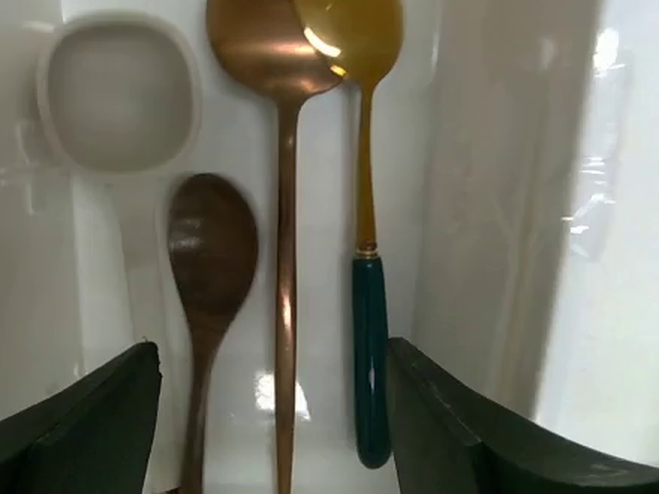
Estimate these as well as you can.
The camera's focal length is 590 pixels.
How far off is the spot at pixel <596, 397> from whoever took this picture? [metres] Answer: roughly 0.243 meters
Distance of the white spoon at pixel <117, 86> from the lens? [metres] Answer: roughly 0.167 meters
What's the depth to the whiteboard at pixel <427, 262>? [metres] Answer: no whiteboard in view
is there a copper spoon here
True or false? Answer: true
